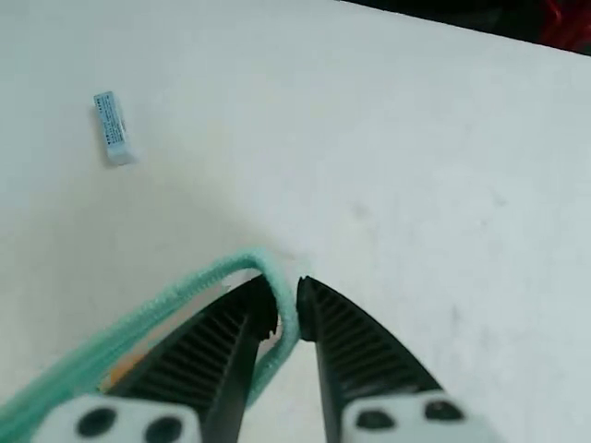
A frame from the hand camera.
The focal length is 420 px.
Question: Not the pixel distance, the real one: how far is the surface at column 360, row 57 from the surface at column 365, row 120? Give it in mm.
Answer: 59mm

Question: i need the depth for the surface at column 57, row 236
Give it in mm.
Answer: 328mm

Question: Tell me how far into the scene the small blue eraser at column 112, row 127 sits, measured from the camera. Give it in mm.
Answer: 337mm

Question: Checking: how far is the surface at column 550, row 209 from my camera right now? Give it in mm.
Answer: 332mm

